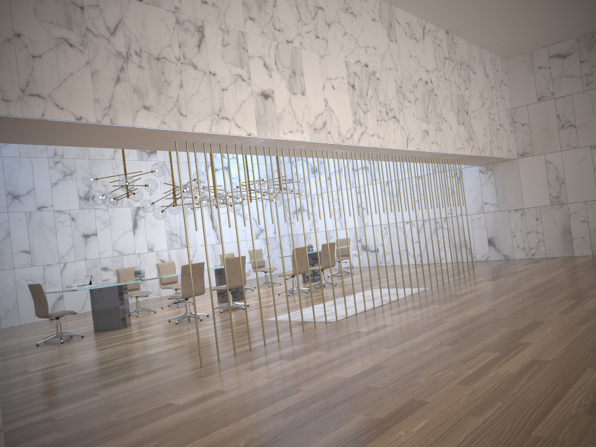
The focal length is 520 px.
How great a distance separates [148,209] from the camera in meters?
10.5

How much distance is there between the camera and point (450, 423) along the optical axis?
3.29 meters

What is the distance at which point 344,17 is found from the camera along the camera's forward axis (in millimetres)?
7723

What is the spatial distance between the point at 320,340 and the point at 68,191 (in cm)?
883

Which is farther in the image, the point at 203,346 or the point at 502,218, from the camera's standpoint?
the point at 502,218

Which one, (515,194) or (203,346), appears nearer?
(203,346)

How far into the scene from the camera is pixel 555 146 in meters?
12.2

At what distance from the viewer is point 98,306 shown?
898 cm

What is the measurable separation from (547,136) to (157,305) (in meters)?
10.1

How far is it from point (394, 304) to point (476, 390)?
438cm

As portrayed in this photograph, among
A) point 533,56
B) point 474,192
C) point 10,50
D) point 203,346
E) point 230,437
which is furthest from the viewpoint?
point 474,192

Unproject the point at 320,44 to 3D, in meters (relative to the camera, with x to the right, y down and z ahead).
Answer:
(0.32, -2.50, 7.22)

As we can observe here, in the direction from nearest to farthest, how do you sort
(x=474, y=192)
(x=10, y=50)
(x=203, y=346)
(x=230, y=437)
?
(x=230, y=437), (x=10, y=50), (x=203, y=346), (x=474, y=192)

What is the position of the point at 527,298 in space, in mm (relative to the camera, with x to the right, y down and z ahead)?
(3279, 1071, 7390)

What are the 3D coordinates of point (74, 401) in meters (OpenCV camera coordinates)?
(-2.09, 1.66, 4.82)

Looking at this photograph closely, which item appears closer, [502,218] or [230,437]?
[230,437]

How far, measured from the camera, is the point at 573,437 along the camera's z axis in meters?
2.90

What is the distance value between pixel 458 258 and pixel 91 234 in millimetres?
9588

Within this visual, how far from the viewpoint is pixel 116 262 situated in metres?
13.2

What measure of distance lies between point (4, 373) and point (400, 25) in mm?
8034

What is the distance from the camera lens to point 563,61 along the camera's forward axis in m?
12.0

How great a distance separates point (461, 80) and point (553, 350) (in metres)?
7.43

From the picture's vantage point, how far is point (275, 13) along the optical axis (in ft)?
21.5
